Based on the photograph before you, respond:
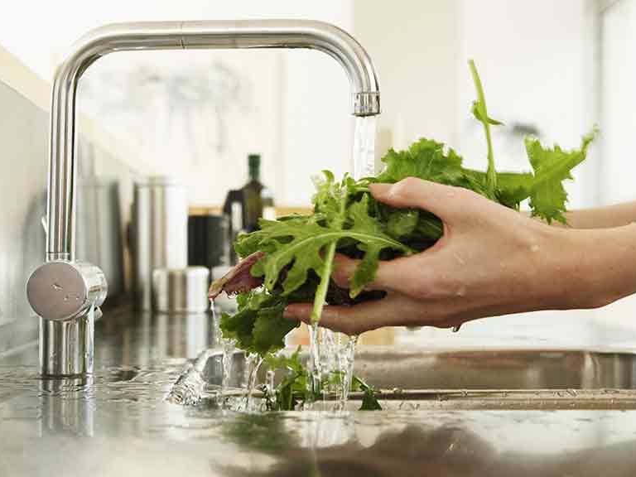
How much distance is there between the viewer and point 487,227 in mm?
503

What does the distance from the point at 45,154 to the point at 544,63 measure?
13.5ft

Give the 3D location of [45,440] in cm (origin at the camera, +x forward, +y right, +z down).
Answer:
(50, -17, 12)

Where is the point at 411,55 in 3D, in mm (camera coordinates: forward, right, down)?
(4730, 537, -1050)

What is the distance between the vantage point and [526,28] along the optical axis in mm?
4860

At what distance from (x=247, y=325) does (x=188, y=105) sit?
423cm

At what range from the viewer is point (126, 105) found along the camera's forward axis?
4.69m

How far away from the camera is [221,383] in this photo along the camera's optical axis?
1056 millimetres

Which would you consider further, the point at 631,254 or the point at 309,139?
the point at 309,139

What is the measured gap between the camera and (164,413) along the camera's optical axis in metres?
0.58

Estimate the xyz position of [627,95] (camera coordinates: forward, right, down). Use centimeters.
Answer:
(503, 186, -86)

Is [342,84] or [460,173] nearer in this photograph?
[460,173]

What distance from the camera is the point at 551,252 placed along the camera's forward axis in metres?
0.51

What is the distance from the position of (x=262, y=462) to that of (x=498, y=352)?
0.80m

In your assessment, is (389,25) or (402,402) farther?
(389,25)

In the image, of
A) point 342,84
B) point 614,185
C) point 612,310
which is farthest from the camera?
point 614,185

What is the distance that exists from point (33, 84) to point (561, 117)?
414 centimetres

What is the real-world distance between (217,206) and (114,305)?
7.29 feet

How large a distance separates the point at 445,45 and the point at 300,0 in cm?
91

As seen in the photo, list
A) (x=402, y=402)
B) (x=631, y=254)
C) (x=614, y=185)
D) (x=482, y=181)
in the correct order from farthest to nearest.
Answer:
(x=614, y=185) → (x=402, y=402) → (x=482, y=181) → (x=631, y=254)

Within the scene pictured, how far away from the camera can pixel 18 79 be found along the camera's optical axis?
3.68 ft

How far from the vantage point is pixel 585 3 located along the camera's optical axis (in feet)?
16.4

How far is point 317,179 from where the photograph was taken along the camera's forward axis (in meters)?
0.61
